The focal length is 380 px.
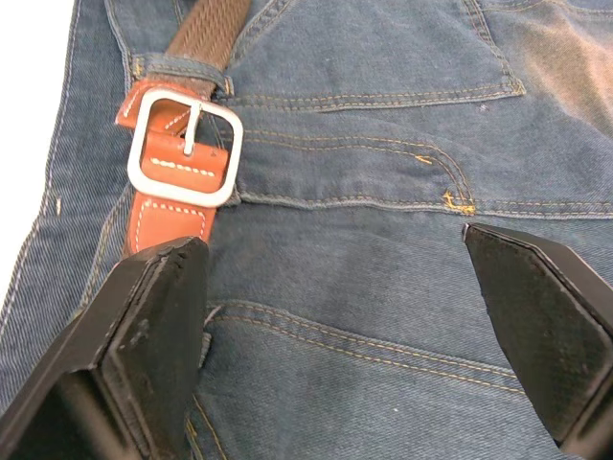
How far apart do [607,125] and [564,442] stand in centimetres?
26.8

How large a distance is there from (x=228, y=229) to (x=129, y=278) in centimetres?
9.9

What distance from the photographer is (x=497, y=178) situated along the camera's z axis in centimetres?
21.4

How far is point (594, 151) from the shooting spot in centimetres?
23.4

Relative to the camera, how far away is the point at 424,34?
0.843ft

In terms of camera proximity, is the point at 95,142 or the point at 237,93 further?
the point at 237,93

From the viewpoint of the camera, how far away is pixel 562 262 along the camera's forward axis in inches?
2.78

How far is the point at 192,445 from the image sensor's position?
0.440ft

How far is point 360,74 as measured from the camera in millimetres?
231

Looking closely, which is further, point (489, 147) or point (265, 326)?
point (489, 147)

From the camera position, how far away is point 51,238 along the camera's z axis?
13.3 centimetres

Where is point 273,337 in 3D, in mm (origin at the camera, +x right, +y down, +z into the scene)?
(-13, 46, 154)

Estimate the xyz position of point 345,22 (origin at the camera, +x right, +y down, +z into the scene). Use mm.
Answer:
(26, -132, 242)

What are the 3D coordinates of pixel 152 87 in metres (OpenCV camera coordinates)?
(-0.055, -0.050, 0.134)

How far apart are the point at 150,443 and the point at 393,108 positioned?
8.34 inches

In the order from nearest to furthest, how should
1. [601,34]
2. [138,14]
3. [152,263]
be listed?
[152,263], [138,14], [601,34]

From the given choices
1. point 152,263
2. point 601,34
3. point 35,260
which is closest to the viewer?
point 152,263

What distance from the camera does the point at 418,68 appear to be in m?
0.245

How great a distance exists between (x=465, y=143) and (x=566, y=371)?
0.602 ft

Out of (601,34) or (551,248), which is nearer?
(551,248)

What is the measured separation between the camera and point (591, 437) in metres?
0.062

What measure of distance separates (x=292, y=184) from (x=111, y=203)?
8.1 centimetres
